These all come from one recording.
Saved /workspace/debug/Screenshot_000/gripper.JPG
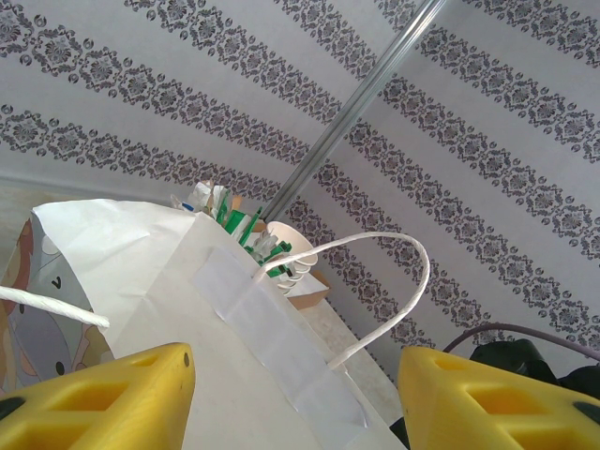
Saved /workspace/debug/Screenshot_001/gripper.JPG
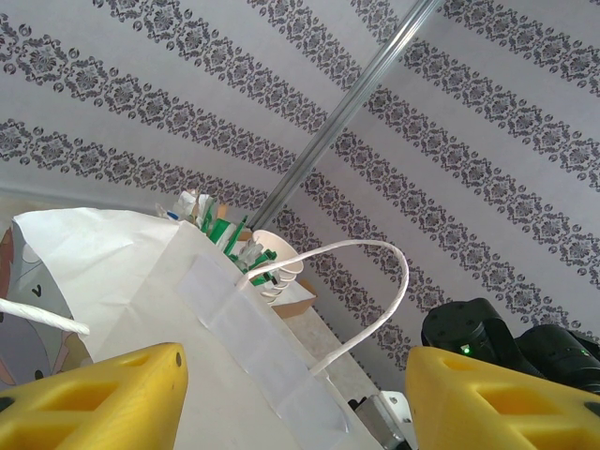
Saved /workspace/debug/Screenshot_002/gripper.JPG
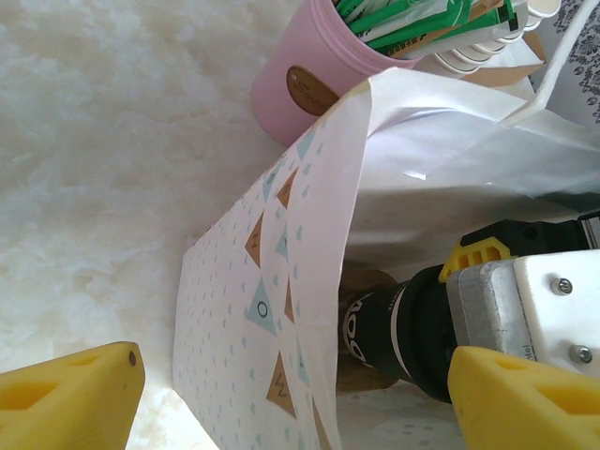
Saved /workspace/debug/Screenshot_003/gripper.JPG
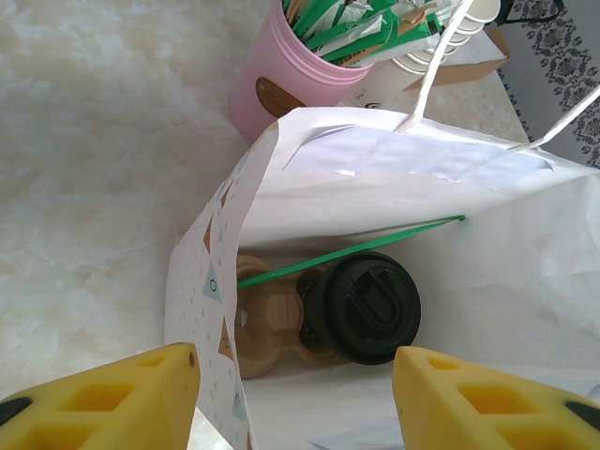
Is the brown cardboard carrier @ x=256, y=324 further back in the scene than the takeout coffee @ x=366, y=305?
yes
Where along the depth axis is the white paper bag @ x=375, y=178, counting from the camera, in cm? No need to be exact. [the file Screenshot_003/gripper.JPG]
Looks like 21 centimeters.
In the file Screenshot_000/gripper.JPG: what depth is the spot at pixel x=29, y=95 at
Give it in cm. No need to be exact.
It's 51 centimeters away.
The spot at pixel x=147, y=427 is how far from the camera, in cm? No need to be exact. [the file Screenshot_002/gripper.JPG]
I'd estimate 28 centimeters.
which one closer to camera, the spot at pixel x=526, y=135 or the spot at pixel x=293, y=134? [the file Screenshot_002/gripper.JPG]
The spot at pixel x=526, y=135 is the nearer one.
